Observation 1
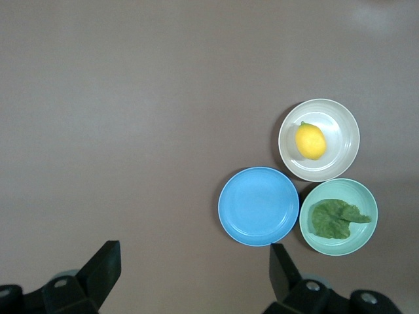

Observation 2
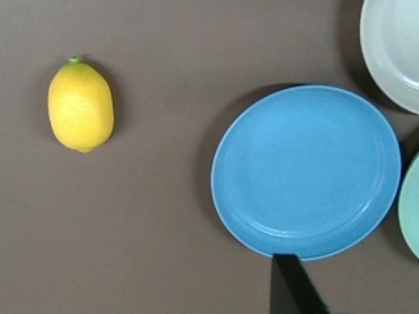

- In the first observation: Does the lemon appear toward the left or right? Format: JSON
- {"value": "right"}
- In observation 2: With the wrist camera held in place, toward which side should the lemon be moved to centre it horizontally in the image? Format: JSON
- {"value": "right"}
